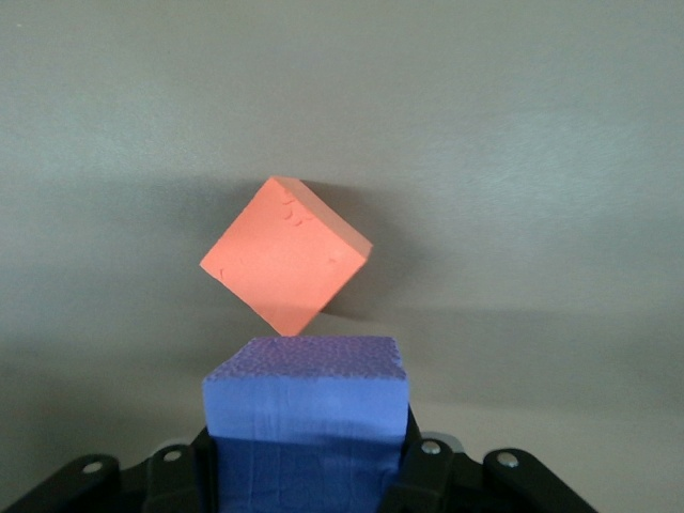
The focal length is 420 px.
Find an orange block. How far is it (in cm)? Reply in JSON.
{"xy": [285, 254], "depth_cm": 20.5}
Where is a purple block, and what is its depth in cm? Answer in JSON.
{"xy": [306, 402], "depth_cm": 11.7}
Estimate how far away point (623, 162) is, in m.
0.234
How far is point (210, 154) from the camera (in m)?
0.261
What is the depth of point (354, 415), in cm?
11.6
